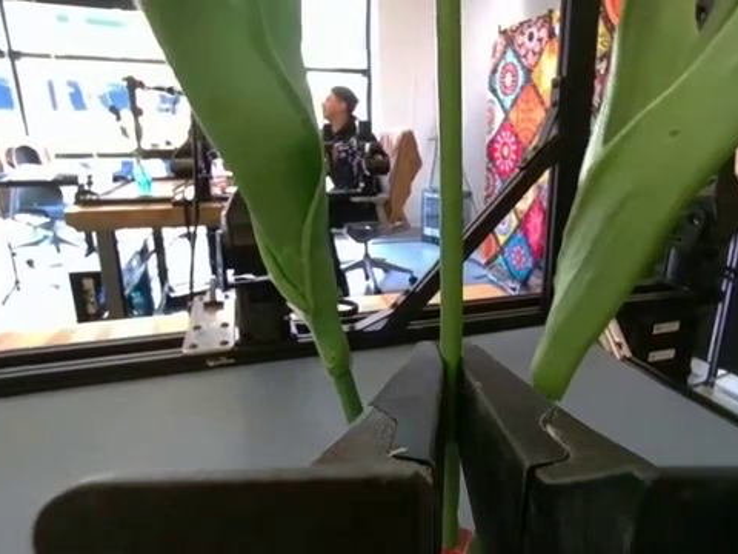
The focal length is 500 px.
Question: closer to camera: the spot at pixel 465,383 or the spot at pixel 126,214?
Answer: The spot at pixel 465,383.

Question: Let me know the depth of the spot at pixel 577,28. Say it as you would aloud.
Answer: Fifty-three centimetres.

Question: How far apart, point to point, are the spot at pixel 340,36 and the spot at pixel 280,146? Say it as you would aloud.
Answer: Four hundred fifty-six centimetres.

Question: Which one is closer to the lens, the spot at pixel 340,36 or the spot at pixel 280,146, in this image?
Answer: The spot at pixel 280,146.

Question: The spot at pixel 526,262 vs the spot at pixel 651,170, which is nearer the lens?
Answer: The spot at pixel 651,170.

Question: Roughly how far is the spot at pixel 651,170 from the spot at pixel 526,262 in the actual scene? Say it as you would aloud.
Answer: Three hundred twenty-five centimetres.

Question: Next, the distance between the spot at pixel 577,28 and the spot at pixel 126,214. Say it as you would aloud.
Answer: One hundred forty-seven centimetres.

